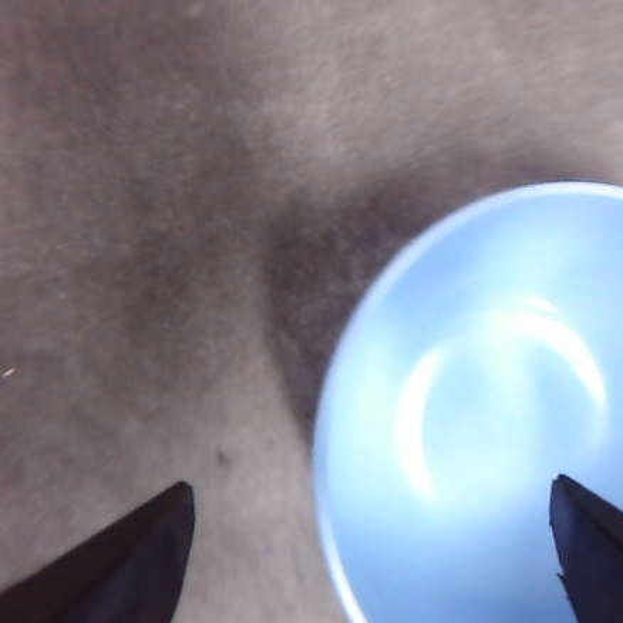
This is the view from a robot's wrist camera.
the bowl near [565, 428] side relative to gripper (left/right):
right
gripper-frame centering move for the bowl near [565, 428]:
right 59 mm, down 26 mm
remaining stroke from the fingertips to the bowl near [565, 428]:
77 mm
